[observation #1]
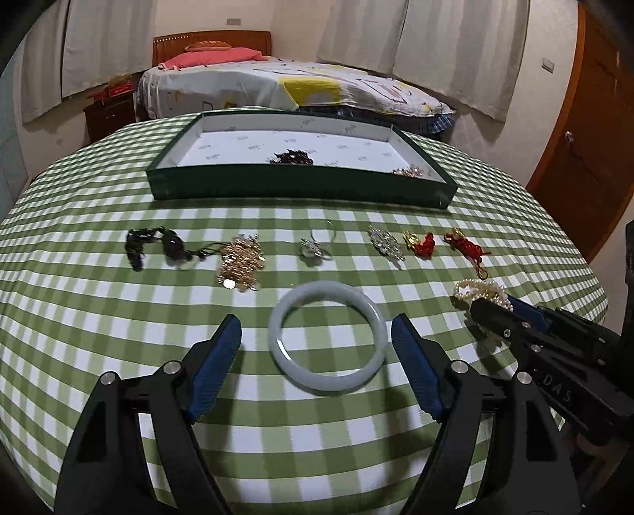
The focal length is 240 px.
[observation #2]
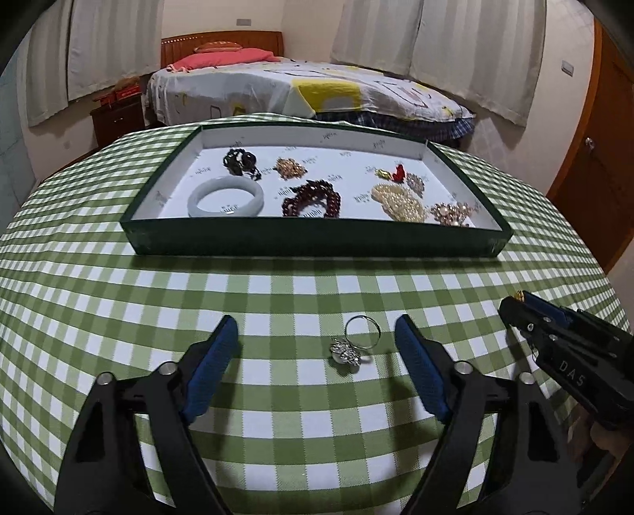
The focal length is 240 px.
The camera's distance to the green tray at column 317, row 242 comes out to 6.4 inches.
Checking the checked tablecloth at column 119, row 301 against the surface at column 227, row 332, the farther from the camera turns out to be the checked tablecloth at column 119, row 301.
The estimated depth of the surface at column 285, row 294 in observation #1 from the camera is 5.8 inches.
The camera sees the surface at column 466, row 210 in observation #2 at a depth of 8.1 inches.
